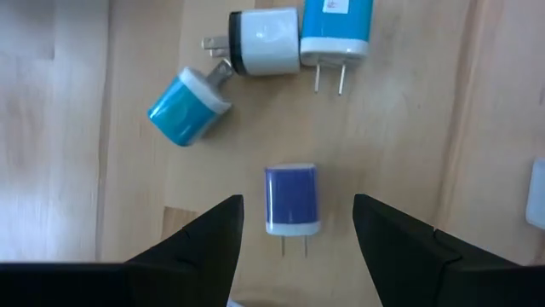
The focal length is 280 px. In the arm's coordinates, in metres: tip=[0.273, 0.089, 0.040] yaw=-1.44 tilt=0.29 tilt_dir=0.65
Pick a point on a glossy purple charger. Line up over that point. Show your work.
Glossy purple charger: pixel (290, 199)
Going straight down, the gripper lands at: (303, 190)
Offset right in the image ≈ -0.006 m
Offset up in the image ≈ -0.004 m
Image right, in the arm's axes = (cos(yaw), sin(yaw)) = (cos(-1.44), sin(-1.44)) = (0.130, -0.991)
Image up, in the arm's axes = (-sin(yaw), cos(yaw)) = (0.991, 0.130)
Move = offset right × image right + offset up × image up = -0.006 × (0.130, -0.991) + (-0.004) × (0.991, 0.130) = (-0.005, 0.005) m
Goal = tip + move = (0.273, 0.089) + (-0.005, 0.005) = (0.268, 0.094) m
Distance to move = √((-0.005)² + 0.005²) = 0.007 m
Lined up to begin with (within 0.02 m)? 0.007 < 0.02, so yes
